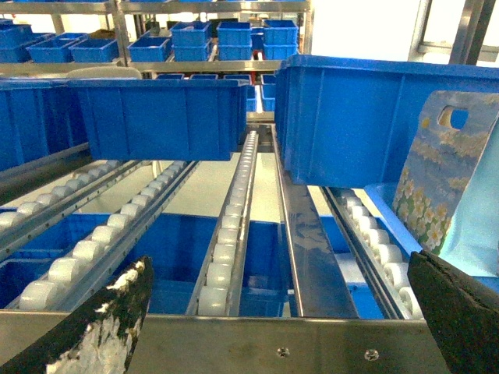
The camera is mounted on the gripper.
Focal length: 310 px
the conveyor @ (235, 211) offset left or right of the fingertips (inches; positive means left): 1.5
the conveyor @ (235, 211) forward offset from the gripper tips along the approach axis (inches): 10.9
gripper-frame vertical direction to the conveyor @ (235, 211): down
